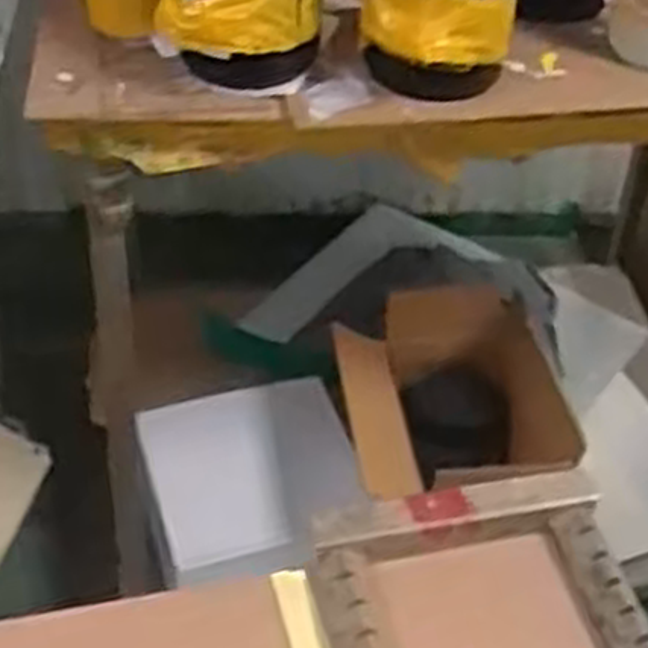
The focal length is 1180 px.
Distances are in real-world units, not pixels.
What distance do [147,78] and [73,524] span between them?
1047 millimetres

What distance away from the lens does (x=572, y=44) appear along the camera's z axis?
42.04 inches

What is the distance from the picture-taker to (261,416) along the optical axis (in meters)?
1.585

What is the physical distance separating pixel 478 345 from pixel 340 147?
1.986 feet

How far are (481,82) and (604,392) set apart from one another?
2.926 ft

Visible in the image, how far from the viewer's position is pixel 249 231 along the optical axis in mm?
2108

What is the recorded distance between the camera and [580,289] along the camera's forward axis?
1975mm

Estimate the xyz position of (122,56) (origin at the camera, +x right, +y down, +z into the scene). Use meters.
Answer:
(-0.171, -0.226, 0.998)

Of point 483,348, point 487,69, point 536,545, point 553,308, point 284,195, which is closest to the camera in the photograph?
point 536,545

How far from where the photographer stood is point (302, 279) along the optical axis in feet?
6.183

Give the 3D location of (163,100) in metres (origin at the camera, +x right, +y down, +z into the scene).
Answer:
(-0.129, -0.178, 0.943)

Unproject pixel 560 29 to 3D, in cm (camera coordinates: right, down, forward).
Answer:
(21.9, -27.2, 107.1)

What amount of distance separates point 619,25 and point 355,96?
0.263 metres

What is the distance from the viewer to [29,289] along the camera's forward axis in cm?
208.6

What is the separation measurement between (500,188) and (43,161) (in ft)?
2.649

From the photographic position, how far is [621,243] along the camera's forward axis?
2045 mm

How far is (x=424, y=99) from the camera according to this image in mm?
959

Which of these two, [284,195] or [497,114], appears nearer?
[497,114]

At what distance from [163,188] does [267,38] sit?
121.4cm

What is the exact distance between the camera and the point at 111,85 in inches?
37.96

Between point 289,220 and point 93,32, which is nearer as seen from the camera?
point 93,32

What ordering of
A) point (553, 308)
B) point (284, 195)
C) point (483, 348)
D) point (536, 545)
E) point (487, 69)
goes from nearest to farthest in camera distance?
1. point (536, 545)
2. point (487, 69)
3. point (483, 348)
4. point (553, 308)
5. point (284, 195)

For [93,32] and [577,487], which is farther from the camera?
[93,32]
